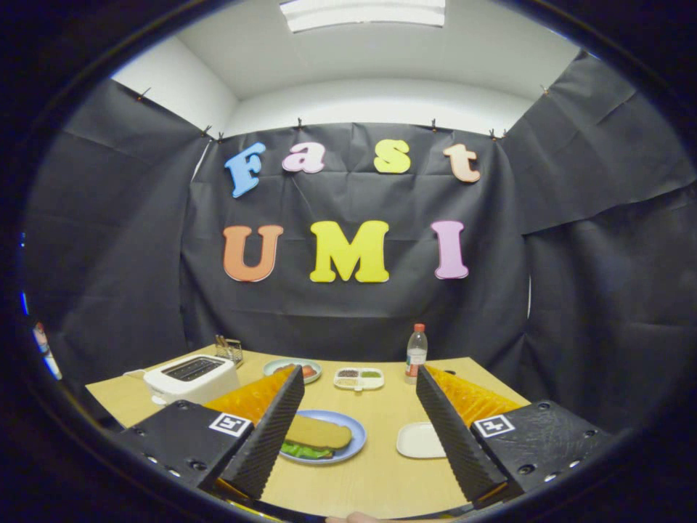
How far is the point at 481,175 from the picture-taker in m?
1.020

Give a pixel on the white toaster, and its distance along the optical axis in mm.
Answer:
(191, 378), 316 mm

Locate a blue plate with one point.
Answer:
(353, 445)

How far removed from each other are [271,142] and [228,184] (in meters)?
0.378

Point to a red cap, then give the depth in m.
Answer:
(419, 328), 0.658 m

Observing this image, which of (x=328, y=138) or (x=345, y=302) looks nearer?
(x=345, y=302)

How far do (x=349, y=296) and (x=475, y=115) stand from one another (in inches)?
60.69

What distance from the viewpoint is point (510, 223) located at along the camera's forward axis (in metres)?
0.943

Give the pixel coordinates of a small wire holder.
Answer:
(230, 350)

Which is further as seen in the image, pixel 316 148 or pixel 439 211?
pixel 316 148

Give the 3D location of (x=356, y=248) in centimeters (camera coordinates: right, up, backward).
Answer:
(3.4, 6.6, -105.9)

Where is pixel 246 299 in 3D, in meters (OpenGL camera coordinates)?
(-0.488, -0.202, -1.025)

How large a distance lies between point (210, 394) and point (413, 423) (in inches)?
17.60

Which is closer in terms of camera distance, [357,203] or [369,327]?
[369,327]

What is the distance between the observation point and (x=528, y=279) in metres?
0.883

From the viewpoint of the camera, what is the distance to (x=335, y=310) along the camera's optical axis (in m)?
1.015

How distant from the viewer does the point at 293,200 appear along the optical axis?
1105 millimetres

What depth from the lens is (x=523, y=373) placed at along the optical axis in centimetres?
77.7

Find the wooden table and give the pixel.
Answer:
(378,479)

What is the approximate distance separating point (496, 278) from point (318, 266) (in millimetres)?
846

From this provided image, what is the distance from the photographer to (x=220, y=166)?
114.5 centimetres

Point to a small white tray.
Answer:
[419, 440]

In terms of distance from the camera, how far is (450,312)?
0.989 meters
